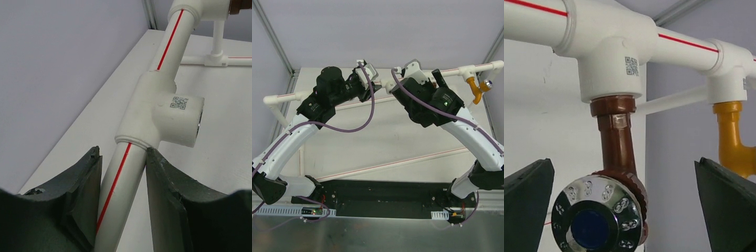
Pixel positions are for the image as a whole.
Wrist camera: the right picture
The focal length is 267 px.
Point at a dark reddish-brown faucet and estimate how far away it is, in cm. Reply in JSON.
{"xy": [617, 150], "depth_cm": 15.7}
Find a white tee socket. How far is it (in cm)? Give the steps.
Pixel: (612, 60)
Opposite edges: (585, 102), (610, 6)
Apparent size = √((610 − 585)² + (102 − 6)²) = 99 px
Real size ≈ 5.9 cm
Distance = focal length × real size ÷ apparent size = 267 × 5.9 ÷ 99 = 15.9 cm
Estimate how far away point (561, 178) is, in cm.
53.5
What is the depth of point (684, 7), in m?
0.724
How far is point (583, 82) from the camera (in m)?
0.157
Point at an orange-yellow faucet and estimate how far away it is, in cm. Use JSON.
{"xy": [740, 145], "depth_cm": 25.4}
